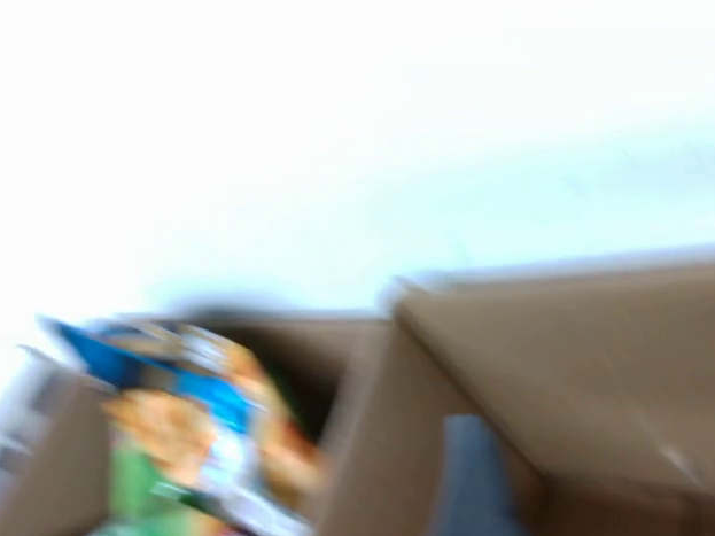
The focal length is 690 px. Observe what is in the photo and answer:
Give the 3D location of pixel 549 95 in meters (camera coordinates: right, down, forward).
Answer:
(0.062, -0.056, 0.229)

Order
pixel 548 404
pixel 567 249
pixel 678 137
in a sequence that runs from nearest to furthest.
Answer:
pixel 678 137
pixel 567 249
pixel 548 404

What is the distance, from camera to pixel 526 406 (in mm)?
368

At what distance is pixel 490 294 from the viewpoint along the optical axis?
30.9 centimetres

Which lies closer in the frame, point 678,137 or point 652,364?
point 678,137

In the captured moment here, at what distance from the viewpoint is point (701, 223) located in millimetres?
249

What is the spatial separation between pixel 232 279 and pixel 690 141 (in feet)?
0.995

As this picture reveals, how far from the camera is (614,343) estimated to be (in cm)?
29.6

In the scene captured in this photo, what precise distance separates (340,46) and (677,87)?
110 millimetres

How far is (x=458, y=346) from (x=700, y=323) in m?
0.113

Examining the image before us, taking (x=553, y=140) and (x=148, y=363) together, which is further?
(x=148, y=363)

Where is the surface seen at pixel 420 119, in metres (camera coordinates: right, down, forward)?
(0.024, -0.055, 0.262)

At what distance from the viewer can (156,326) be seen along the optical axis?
41.8cm

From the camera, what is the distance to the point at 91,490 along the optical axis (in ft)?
1.796

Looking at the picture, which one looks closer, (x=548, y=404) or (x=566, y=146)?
(x=566, y=146)

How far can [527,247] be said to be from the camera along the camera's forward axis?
30.1cm

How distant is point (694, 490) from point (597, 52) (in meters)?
0.263

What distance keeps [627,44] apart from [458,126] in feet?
0.225

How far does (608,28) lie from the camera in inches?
7.90

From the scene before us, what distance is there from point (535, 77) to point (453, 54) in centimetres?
2.7

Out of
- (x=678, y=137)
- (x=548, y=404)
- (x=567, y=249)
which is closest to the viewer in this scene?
(x=678, y=137)

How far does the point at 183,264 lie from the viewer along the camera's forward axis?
1.541 feet

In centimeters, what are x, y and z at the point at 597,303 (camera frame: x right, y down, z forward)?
(9.6, 1.4, 28.1)
